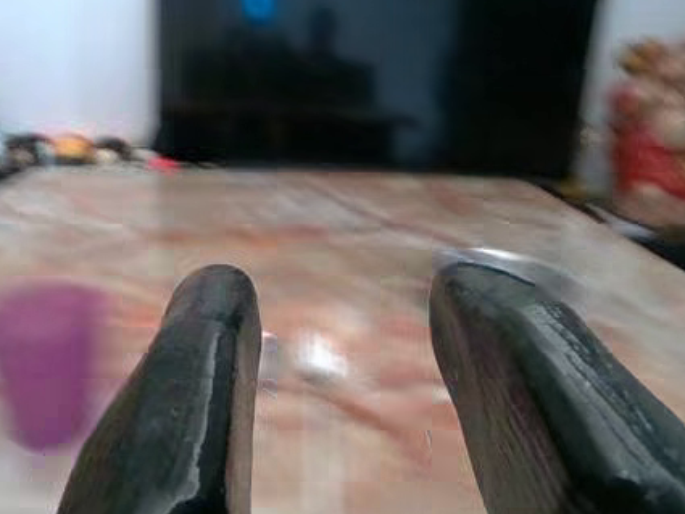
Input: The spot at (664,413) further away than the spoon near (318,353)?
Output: No.
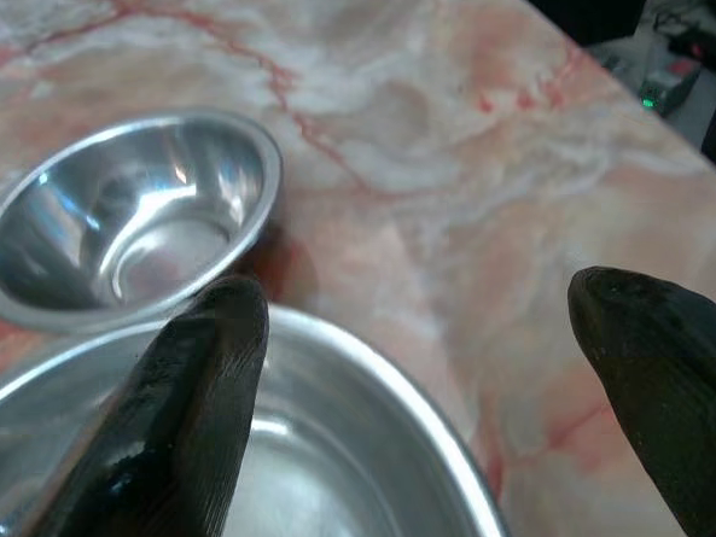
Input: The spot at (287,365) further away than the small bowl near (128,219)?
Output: No.
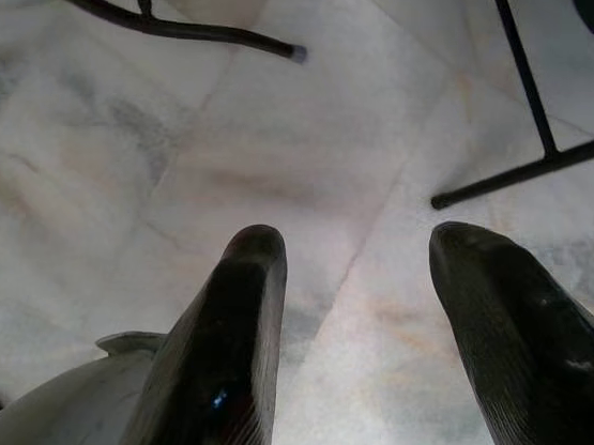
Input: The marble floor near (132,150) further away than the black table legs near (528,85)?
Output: Yes.
